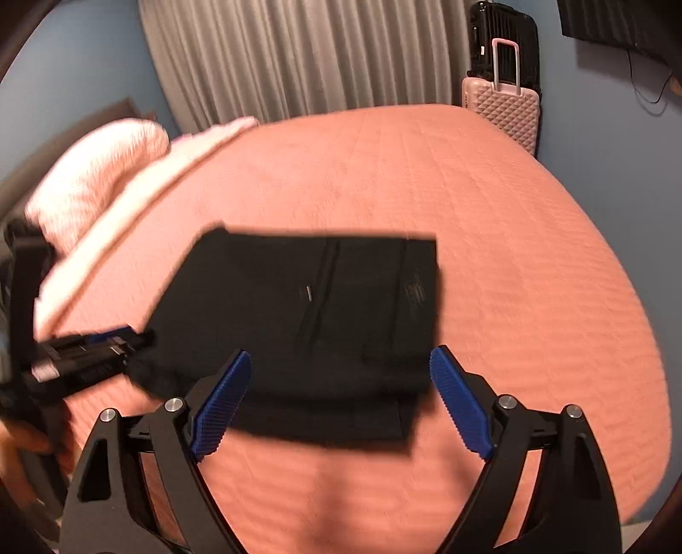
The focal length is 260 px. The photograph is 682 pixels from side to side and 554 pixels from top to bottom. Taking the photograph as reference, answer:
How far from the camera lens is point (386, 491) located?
142 millimetres

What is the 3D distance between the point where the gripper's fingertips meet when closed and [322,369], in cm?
9.8

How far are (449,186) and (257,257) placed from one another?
0.333 metres

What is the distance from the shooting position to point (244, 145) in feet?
2.843

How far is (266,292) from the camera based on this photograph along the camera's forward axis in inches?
11.53

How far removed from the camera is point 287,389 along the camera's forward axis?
20.7cm

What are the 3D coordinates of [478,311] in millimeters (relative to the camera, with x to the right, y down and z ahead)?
(135, 32, 232)

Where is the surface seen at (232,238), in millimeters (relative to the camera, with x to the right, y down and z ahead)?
(-167, -62, 382)

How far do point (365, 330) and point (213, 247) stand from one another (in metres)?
0.278

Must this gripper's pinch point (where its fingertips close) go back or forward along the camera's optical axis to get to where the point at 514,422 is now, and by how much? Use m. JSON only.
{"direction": "back", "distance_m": 0.070}

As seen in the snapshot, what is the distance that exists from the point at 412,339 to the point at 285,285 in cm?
15.2

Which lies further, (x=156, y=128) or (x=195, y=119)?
(x=195, y=119)

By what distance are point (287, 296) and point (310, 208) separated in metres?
0.185

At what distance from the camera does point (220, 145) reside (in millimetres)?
926

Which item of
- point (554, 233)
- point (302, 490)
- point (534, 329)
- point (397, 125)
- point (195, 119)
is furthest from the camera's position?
point (195, 119)

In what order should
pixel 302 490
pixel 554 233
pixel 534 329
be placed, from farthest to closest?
1. pixel 554 233
2. pixel 534 329
3. pixel 302 490

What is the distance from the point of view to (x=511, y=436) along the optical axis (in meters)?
0.054

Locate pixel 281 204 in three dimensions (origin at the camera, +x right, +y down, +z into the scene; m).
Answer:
(-0.102, -0.128, 0.438)

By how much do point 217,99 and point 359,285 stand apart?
189.5 cm

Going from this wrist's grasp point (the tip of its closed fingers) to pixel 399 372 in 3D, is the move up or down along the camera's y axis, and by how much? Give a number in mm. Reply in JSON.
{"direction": "down", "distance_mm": 41}

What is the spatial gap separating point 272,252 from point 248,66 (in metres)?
1.669

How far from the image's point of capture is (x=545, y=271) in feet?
0.816

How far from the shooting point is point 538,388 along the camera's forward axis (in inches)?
6.49

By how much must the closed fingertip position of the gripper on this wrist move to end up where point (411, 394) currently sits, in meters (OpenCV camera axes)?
(0.055, 0.055, 0.059)

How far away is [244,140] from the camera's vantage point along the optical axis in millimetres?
935

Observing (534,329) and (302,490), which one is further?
(534,329)

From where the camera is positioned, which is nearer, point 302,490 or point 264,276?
point 302,490
